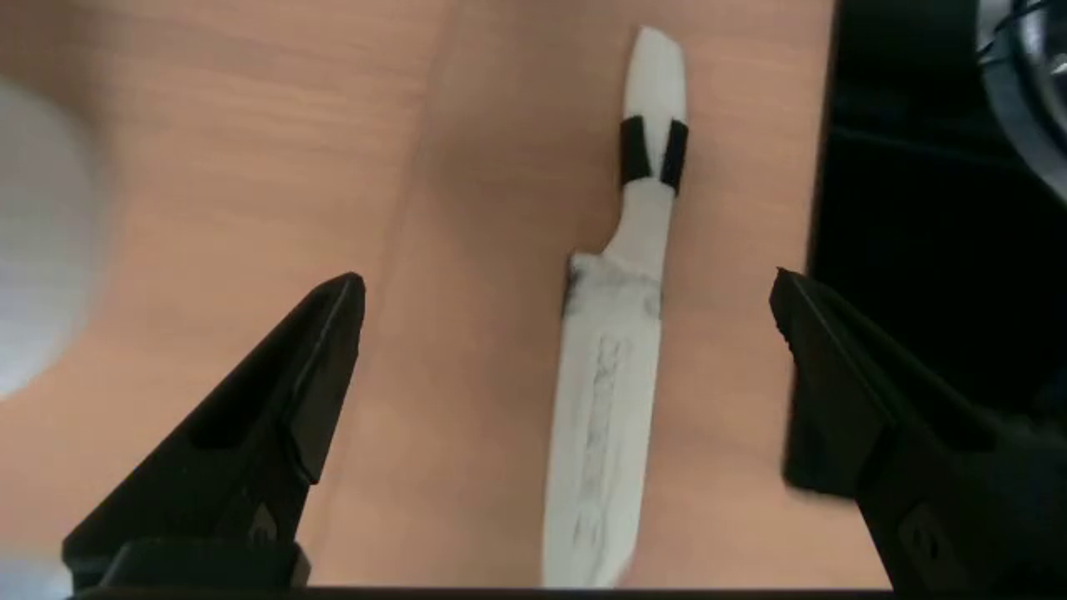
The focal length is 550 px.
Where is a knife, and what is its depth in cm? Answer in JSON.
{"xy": [616, 392], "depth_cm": 24.5}
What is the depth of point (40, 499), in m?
0.247
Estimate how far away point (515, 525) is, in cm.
24.6
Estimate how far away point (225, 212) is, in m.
0.274
